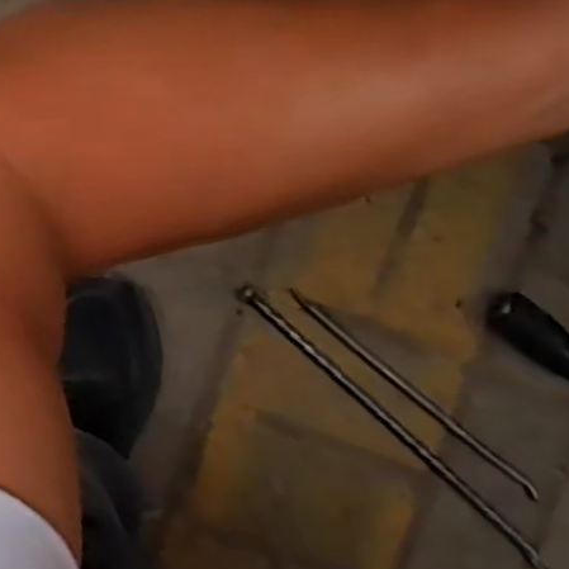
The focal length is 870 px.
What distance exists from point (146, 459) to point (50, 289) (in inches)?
18.44

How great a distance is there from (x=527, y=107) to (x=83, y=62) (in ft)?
0.474

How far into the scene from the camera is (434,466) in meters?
0.683

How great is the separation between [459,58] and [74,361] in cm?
42.7

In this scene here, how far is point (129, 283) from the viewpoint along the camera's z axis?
26.10 inches

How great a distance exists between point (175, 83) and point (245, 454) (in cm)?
48.5

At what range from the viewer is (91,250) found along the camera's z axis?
25.9 centimetres

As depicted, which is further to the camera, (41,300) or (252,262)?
(252,262)

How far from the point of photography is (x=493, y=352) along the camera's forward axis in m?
0.680

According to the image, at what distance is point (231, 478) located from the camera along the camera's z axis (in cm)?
69.1

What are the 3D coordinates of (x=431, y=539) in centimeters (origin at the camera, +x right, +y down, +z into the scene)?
(11.7, 20.3, 68.7)

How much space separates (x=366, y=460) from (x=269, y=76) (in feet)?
1.546

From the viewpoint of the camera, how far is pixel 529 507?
0.679 metres

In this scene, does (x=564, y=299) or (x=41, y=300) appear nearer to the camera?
(x=41, y=300)

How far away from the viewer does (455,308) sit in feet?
2.249

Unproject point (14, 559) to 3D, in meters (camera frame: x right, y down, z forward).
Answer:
(-0.053, 0.054, 0.172)

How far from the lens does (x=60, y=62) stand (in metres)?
0.234

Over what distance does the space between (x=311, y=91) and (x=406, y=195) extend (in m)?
0.422

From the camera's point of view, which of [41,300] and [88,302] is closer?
[41,300]

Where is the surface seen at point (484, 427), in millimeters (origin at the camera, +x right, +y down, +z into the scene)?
(159, 114, 687)

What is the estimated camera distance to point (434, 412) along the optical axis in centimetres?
68.6
